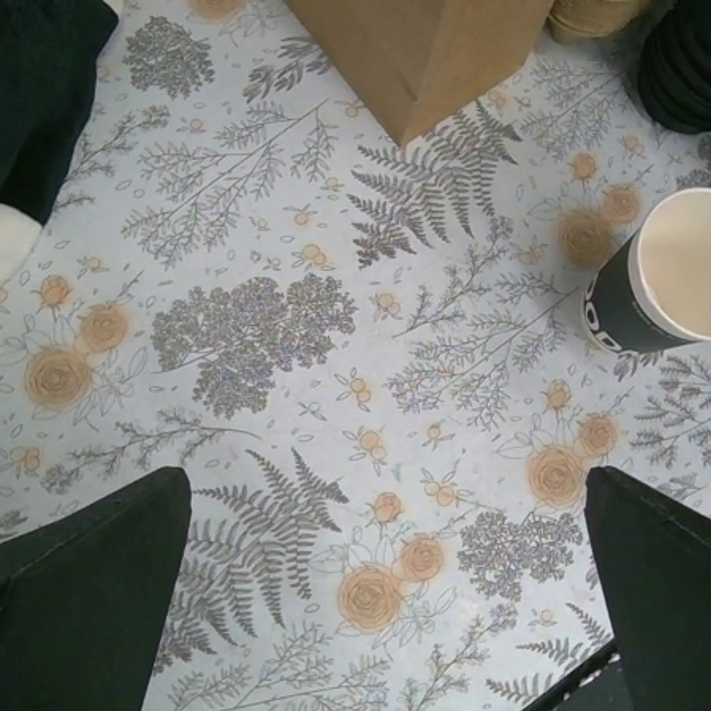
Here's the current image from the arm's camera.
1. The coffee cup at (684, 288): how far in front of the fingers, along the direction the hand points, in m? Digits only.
0.227
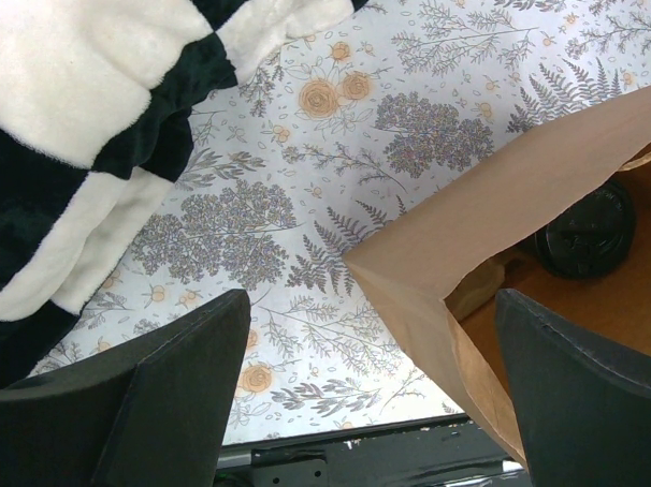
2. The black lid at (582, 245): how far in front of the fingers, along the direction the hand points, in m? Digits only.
0.150
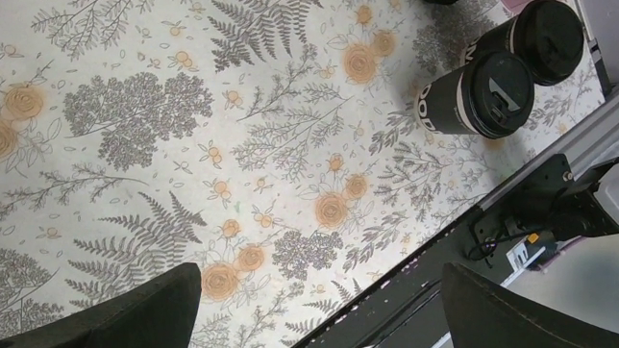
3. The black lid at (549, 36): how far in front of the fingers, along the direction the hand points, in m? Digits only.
0.337
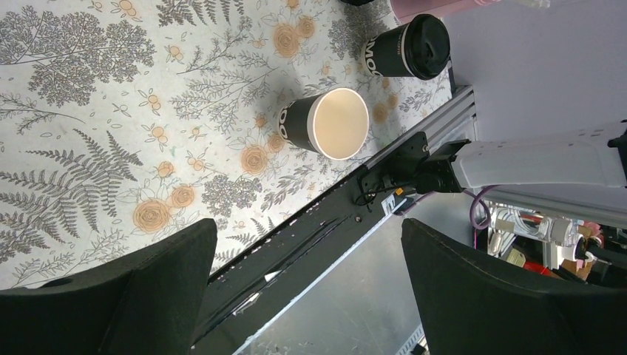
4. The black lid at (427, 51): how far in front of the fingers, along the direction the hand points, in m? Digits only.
0.345
